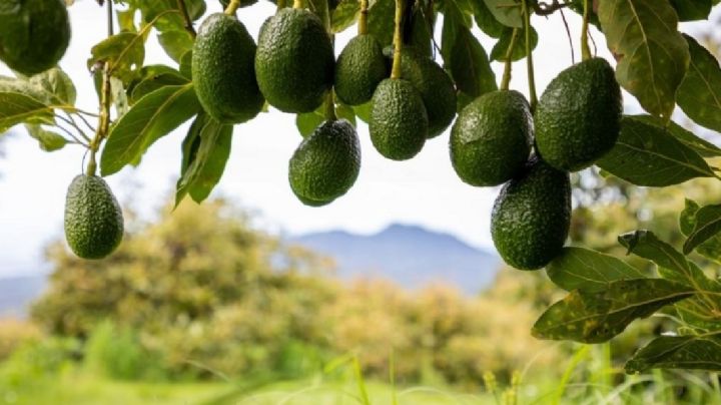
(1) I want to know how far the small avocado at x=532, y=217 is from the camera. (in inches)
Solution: I'd estimate 40.9 inches.
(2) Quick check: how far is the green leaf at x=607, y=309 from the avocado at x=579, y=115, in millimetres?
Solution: My estimate is 241 millimetres.
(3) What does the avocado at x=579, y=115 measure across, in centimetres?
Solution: It measures about 7.0 centimetres.
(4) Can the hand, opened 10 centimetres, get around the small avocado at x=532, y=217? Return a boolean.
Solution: True
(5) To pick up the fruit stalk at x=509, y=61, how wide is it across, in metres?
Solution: Just about 0.006 metres.
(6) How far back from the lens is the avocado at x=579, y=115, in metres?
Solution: 0.991 metres from the camera.
